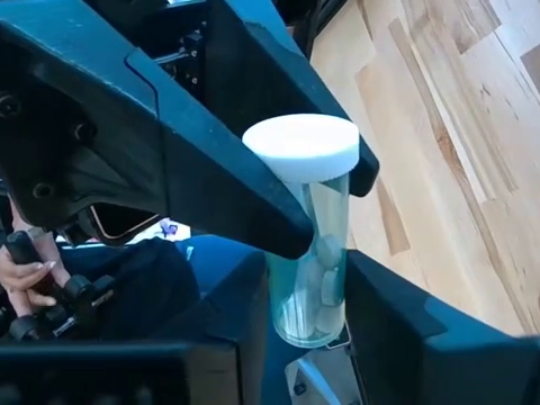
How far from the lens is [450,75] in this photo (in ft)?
1.262

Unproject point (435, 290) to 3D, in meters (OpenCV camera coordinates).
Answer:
(0.186, 0.099, 0.404)

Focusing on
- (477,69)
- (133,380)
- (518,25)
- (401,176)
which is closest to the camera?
(133,380)

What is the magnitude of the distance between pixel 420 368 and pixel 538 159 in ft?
1.123

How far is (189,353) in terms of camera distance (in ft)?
0.113

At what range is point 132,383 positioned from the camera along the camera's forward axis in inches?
1.39

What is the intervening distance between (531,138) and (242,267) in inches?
13.53

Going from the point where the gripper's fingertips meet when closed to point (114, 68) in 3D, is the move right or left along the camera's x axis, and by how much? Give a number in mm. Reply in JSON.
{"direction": "left", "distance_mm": 42}

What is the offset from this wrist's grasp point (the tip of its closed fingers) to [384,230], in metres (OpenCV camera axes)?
(0.134, 0.017, 0.353)

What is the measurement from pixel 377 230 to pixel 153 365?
18.18 inches

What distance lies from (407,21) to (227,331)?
46.6 centimetres

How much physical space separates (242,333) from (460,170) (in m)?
0.382

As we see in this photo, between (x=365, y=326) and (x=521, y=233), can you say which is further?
(x=521, y=233)

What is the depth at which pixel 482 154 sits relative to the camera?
1.178ft

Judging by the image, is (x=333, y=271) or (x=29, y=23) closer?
(x=29, y=23)

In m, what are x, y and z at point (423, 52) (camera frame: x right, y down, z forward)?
(0.175, -0.171, 0.410)

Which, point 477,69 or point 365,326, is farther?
point 477,69

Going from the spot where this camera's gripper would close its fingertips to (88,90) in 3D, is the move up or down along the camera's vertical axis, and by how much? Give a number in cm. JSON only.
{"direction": "up", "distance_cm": 4.0}

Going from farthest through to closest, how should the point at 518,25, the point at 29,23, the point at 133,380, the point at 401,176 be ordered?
1. the point at 401,176
2. the point at 518,25
3. the point at 29,23
4. the point at 133,380

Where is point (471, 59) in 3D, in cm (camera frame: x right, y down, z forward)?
(20.6, -14.6, 36.5)

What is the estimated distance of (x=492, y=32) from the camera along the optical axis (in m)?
0.349

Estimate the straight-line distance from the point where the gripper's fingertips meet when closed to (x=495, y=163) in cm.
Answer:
32.3

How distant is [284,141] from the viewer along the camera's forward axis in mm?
79

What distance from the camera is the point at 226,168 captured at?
0.234 feet

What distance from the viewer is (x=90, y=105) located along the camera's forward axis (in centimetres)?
7.3

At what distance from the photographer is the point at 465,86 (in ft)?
1.219

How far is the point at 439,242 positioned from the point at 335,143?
37.1 cm
